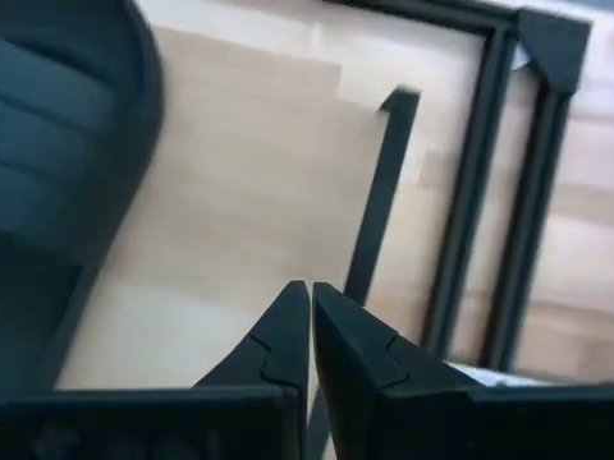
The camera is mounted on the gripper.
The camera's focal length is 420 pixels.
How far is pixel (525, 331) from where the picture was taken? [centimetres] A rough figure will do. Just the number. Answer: 38
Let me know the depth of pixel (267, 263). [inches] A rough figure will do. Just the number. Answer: 9
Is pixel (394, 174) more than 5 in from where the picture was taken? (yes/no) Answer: Yes
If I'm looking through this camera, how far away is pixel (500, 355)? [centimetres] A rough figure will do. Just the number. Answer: 37
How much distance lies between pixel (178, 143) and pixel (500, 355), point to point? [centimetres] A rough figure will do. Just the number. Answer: 32
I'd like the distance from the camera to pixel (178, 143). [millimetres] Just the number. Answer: 217
